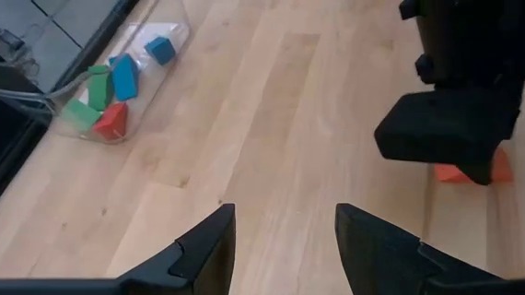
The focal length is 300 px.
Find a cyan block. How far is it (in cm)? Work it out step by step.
Location: (158, 47)
Edges: (153, 40), (172, 59)
Apparent span = √((172 - 153)² + (59 - 40)²) = 27 px
Actual span ≈ 3.8 cm
Distance from the camera = focal length · actual span / apparent span = 300 · 3.8 / 27 = 42.2 cm
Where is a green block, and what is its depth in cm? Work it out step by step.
Location: (79, 114)
Edges: (73, 124), (87, 106)
Apparent span = √((87 - 73)² + (124 - 106)²) = 23 px
Actual span ≈ 3.0 cm
Distance from the camera = focal length · actual span / apparent span = 300 · 3.0 / 23 = 39.1 cm
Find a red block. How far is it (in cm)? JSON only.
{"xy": [110, 125], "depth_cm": 36.5}
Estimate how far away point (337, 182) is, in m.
0.293
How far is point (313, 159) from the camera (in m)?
0.312
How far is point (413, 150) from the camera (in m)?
0.177
